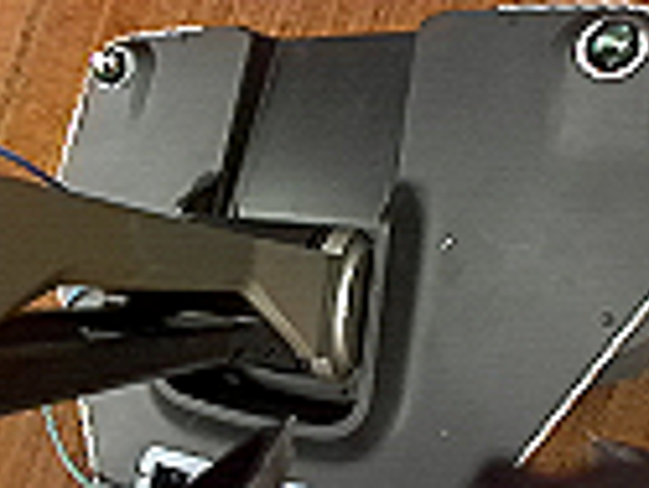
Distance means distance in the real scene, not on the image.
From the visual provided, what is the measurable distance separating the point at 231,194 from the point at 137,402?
0.230 meters

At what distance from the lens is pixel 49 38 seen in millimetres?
1061

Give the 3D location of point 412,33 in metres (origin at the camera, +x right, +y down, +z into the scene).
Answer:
(0.097, -0.231, 0.507)

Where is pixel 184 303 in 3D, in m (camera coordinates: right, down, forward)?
(-0.086, 0.037, 0.301)

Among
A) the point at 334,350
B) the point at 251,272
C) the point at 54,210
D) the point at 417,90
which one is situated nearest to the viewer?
the point at 54,210

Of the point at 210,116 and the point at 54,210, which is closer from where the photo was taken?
the point at 54,210

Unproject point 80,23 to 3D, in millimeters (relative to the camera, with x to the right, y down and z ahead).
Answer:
(-507, -463, 1032)

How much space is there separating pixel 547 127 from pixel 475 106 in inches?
2.61

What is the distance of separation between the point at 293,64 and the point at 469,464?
1.493 ft

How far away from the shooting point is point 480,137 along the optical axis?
408mm

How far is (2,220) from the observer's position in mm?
161

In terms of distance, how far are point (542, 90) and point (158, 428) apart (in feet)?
1.566

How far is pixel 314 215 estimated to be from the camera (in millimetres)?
474

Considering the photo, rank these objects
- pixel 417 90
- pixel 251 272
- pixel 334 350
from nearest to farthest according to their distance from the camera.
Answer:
1. pixel 251 272
2. pixel 334 350
3. pixel 417 90

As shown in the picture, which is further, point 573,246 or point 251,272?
point 573,246

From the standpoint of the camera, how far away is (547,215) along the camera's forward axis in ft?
1.228

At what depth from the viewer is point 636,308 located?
33.4cm

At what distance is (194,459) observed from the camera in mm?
445

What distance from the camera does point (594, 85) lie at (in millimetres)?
382

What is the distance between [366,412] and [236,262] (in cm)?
16.9

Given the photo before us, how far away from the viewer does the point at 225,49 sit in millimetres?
546

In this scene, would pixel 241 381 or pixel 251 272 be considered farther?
pixel 241 381

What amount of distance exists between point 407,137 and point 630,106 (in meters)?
0.188
